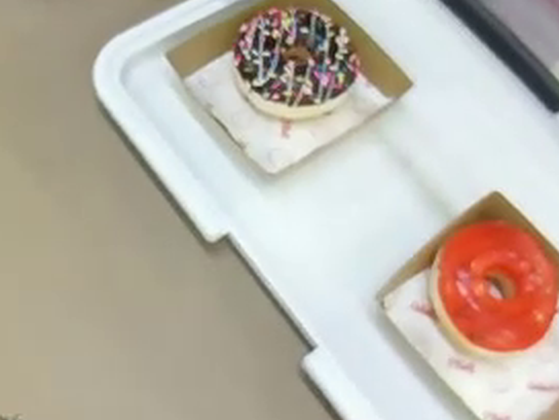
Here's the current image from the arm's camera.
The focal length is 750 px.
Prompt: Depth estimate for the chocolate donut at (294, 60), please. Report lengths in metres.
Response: Looking through the camera, the chocolate donut at (294, 60) is about 0.535 m away.

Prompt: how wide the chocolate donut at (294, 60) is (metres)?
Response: The chocolate donut at (294, 60) is approximately 0.093 m in width.

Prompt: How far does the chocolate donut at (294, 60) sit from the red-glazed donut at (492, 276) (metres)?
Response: Between the red-glazed donut at (492, 276) and the chocolate donut at (294, 60), the distance is 0.210 m.

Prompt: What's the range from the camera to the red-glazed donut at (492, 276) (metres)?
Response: The picture puts the red-glazed donut at (492, 276) at a depth of 0.487 m.

